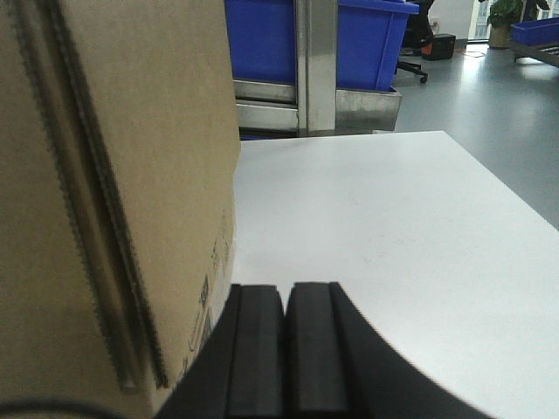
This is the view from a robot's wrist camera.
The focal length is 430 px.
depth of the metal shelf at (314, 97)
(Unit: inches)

28.7in

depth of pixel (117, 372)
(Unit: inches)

5.5in

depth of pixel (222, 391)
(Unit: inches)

2.8in

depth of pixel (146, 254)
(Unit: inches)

5.5in

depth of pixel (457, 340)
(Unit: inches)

13.0in

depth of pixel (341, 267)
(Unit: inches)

16.5in

